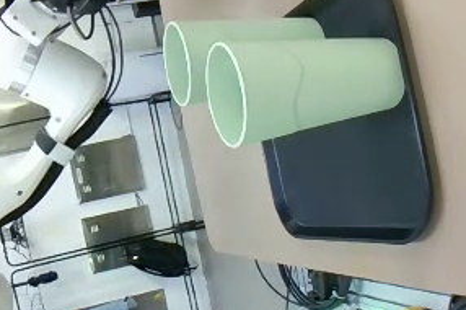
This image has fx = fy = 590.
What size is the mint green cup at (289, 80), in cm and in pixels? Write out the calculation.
True span ≈ 17.0 cm
Opposite edges: (209, 99), (398, 55)
Apparent span = √((398 − 209)² + (99 − 55)²) = 194 px
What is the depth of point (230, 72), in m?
0.50
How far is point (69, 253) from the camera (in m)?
4.16
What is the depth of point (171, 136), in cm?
443.9
